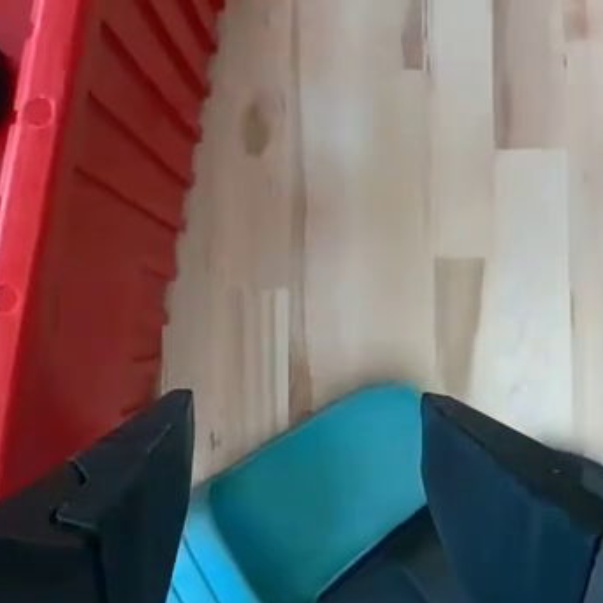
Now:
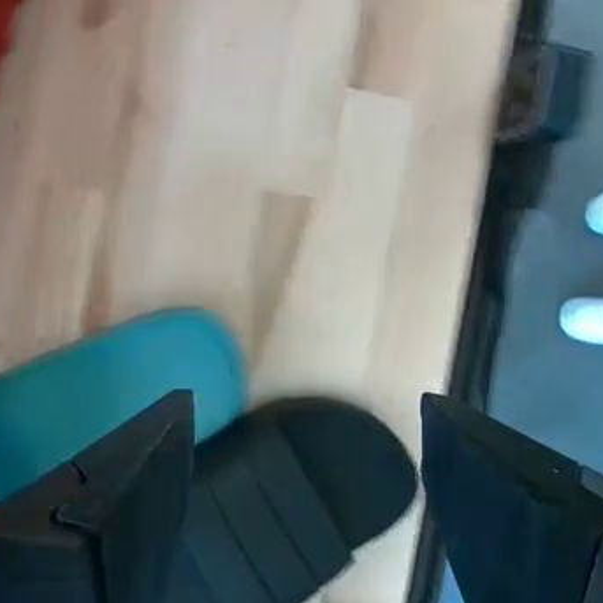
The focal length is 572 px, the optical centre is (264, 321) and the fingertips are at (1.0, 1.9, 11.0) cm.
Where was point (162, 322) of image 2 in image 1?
[361, 401]
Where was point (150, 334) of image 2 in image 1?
[352, 414]
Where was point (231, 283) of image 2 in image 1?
[421, 353]
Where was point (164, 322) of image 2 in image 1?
[363, 400]
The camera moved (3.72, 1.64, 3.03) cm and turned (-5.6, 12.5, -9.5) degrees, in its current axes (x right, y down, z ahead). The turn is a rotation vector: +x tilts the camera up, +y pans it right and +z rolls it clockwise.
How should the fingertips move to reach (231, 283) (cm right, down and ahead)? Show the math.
In image 1: (421, 353)
Lens distortion: small
With the camera's turn undone = (421, 353) rotated by (5.6, -12.5, 9.5) degrees = (290, 311)
Shift in x = 290 - 231 = 59 px
Pixels from centre = 290 - 264 = 26 px
Depth = (focal length × move right - pixels from centre × move ahead) / shift = (572 × 3.72 - 26 × 3.03) / 59 = (2127.84 - 78.78) / 59 = 2049.06 / 59 = 34.7 cm
Right of the camera = (x - centre x) × depth / focal length = (231 - 264) × 34.7 / 572 = -2.0 cm
Down from the camera = (y - centre y) × depth / focal length = (283 - 321) × 34.7 / 572 = -2.3 cm
Offset = (right, down, depth) - fingertips = (-2.0, -2.3, 34.7) - (1.0, 1.9, 11.0) = (-3.0, -4.2, 23.7) cm
Is that point where the fingertips would close? no
